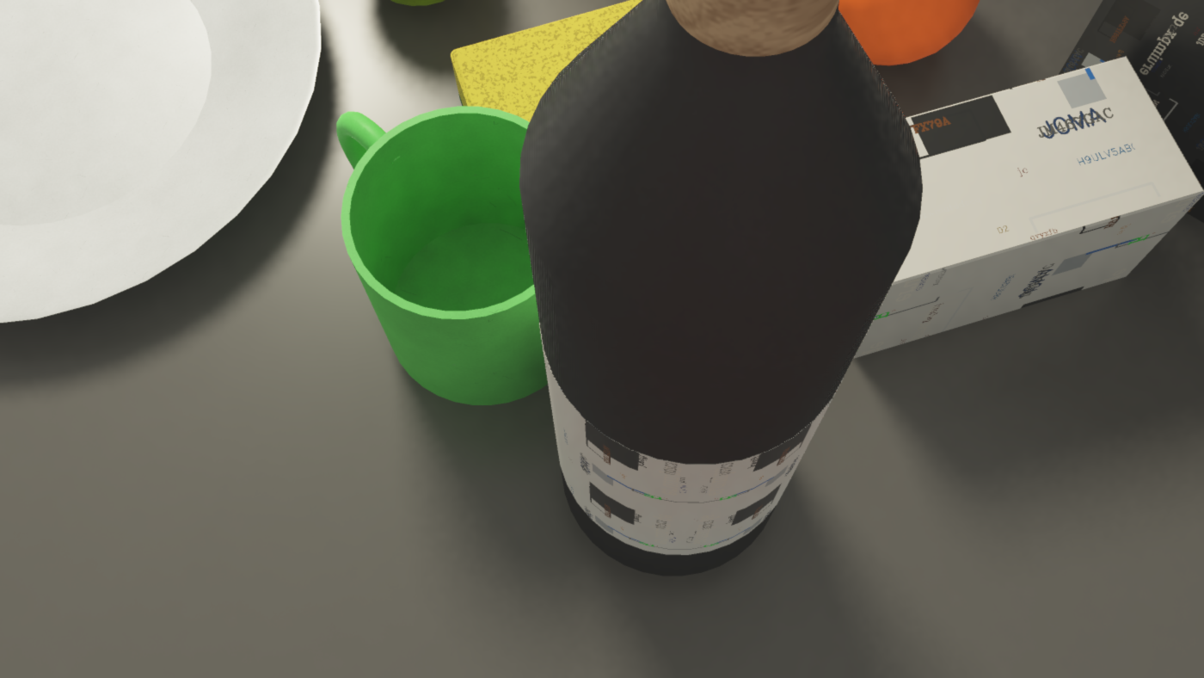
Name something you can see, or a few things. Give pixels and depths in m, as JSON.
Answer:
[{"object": "mug", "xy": [446, 249], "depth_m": 0.505}]

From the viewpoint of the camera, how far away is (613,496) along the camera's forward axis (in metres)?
0.370

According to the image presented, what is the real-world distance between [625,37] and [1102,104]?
0.297m

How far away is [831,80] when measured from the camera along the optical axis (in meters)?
0.208

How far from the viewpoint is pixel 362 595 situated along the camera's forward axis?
45.4cm

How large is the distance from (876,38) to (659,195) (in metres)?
0.316

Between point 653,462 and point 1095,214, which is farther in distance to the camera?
point 1095,214

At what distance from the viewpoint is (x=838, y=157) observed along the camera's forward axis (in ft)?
0.715

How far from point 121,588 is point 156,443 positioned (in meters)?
0.059

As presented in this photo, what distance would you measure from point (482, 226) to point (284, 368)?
0.103 m

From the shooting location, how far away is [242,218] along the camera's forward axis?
1.694ft

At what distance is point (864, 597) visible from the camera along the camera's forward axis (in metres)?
0.452

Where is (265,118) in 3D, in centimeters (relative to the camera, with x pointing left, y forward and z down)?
(14.8, 51.6, -9.7)

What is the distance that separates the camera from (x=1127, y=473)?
47.0 centimetres

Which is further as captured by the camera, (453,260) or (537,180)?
(453,260)

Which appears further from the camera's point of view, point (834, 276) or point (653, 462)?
point (653, 462)

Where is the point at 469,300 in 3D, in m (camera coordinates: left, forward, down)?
(0.056, 0.496, -0.016)

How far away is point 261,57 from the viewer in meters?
0.534
